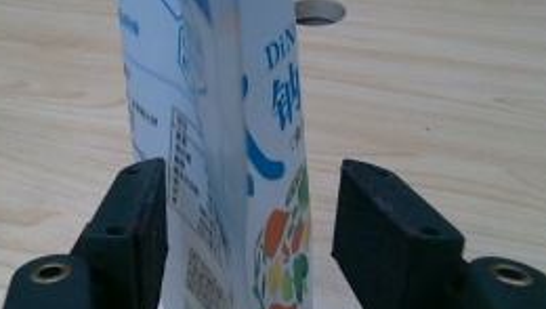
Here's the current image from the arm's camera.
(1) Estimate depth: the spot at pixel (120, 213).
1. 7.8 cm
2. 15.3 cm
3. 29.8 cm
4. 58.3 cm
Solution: 1
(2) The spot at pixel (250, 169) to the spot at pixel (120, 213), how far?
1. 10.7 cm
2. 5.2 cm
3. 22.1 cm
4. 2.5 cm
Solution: 4
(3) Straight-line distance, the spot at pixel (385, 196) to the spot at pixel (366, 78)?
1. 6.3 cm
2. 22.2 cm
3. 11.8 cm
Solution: 2
